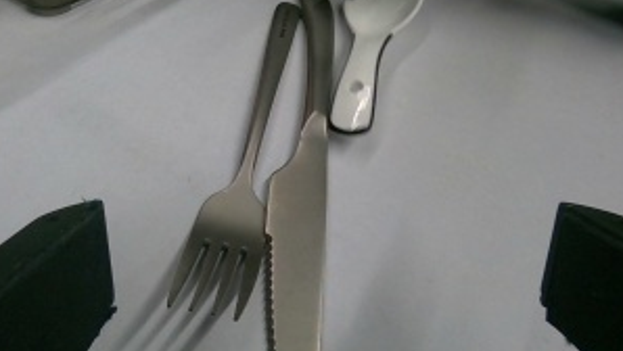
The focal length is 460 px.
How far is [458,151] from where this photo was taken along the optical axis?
202mm

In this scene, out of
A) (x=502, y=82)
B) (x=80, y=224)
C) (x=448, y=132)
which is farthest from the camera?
(x=502, y=82)

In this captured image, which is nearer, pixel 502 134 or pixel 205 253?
pixel 205 253

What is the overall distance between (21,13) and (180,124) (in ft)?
0.318

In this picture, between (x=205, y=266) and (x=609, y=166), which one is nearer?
(x=205, y=266)

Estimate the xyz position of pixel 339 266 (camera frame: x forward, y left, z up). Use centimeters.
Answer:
(15.0, -0.9, -3.0)

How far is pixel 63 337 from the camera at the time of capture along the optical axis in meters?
0.072

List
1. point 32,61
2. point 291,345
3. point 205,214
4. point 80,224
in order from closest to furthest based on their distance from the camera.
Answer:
1. point 80,224
2. point 291,345
3. point 205,214
4. point 32,61

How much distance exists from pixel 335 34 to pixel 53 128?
14.5 cm

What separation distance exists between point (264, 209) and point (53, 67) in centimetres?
10.8

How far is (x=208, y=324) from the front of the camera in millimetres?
127

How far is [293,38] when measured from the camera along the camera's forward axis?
0.747ft

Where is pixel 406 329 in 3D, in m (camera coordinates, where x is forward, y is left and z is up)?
(0.141, -0.029, -0.048)

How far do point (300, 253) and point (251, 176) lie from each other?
0.119ft

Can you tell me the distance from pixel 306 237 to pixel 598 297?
3.61 inches

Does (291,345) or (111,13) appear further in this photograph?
(111,13)

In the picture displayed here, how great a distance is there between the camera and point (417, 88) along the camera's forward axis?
22.6 cm

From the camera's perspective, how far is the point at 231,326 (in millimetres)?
129

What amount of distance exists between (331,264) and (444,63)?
5.70 inches

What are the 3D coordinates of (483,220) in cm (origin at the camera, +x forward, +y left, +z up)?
(17.9, -6.6, -1.8)

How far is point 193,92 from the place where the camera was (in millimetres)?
188

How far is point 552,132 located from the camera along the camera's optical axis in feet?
0.746

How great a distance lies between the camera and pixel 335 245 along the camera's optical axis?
0.156m
